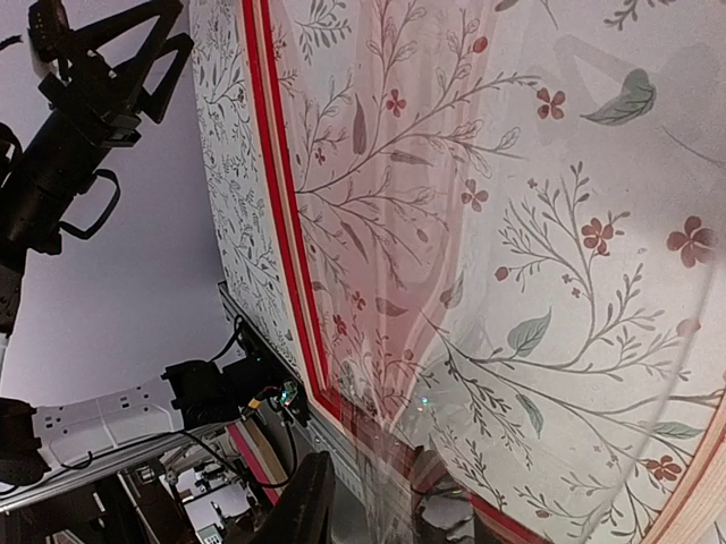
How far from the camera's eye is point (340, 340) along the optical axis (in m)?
0.32

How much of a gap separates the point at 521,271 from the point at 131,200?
56.9 cm

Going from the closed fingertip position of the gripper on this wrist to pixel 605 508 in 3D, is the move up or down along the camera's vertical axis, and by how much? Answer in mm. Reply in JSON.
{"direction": "down", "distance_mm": 66}

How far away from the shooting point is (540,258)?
143mm

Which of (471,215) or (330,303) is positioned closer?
(471,215)

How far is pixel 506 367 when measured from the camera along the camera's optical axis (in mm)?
176

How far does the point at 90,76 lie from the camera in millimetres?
163

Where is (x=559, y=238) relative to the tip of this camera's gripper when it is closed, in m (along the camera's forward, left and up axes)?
(0.040, -0.072, 0.064)

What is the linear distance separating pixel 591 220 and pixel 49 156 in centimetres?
31.2

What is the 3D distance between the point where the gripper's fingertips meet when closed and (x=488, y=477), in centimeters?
15.9

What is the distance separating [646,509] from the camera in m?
0.12

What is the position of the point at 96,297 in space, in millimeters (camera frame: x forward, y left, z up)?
(531, 443, -45)

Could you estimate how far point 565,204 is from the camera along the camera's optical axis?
127 mm

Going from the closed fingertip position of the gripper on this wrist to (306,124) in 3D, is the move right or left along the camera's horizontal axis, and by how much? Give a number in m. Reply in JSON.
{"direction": "left", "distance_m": 0.042}

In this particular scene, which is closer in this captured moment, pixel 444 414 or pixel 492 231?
pixel 492 231

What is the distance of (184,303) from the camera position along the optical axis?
0.63 meters

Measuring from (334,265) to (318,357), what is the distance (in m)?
0.12

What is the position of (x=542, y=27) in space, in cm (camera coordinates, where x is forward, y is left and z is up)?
(10.7, -6.2, 8.5)

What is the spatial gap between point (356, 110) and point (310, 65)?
0.06m

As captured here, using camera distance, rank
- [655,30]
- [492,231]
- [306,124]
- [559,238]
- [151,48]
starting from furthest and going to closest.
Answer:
1. [306,124]
2. [151,48]
3. [492,231]
4. [559,238]
5. [655,30]

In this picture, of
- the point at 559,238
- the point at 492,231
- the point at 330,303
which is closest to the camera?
the point at 559,238

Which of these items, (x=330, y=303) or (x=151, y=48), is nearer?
(x=151, y=48)

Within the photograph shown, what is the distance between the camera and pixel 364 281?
0.26 metres

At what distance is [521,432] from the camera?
0.586ft

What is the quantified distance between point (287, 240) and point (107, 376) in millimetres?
532

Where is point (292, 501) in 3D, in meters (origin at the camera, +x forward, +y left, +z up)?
(0.069, 0.015, -0.047)

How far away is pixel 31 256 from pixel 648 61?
0.70m
